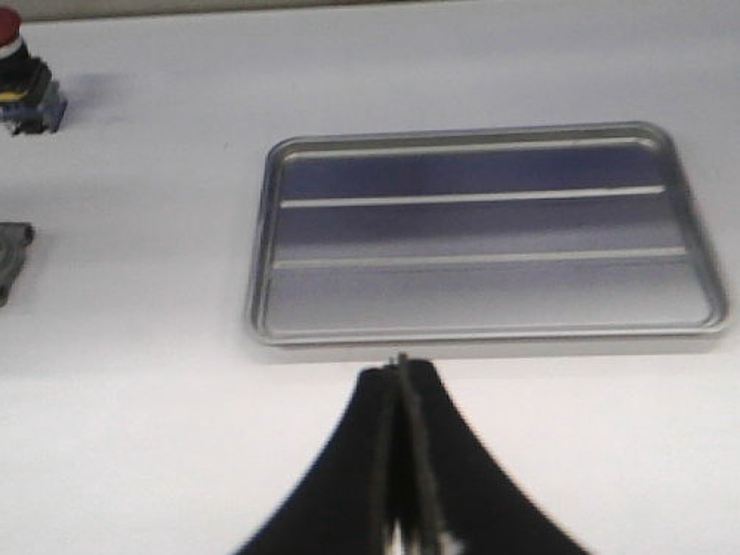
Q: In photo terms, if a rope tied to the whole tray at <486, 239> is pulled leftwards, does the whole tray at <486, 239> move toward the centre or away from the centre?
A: toward the centre
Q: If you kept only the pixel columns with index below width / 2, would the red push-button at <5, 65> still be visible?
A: yes
